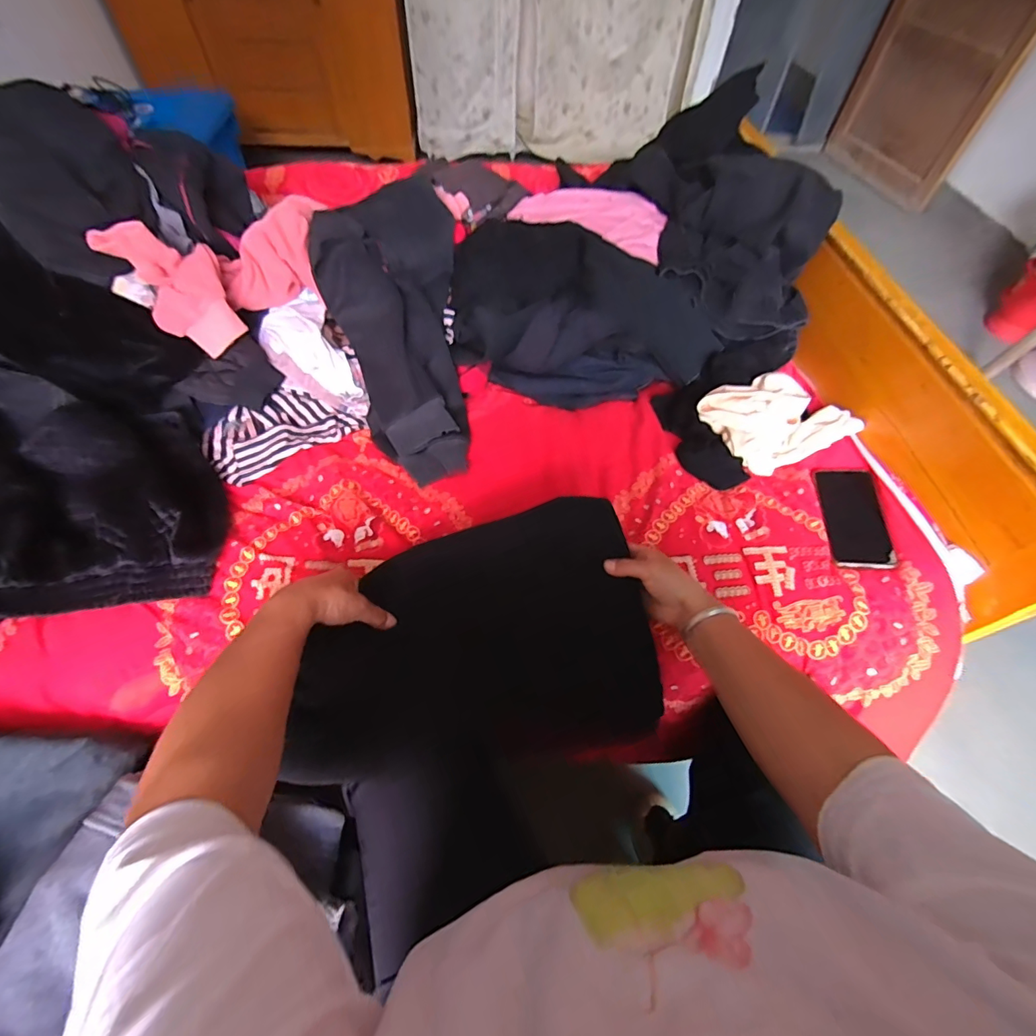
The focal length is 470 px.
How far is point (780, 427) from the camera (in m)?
0.73
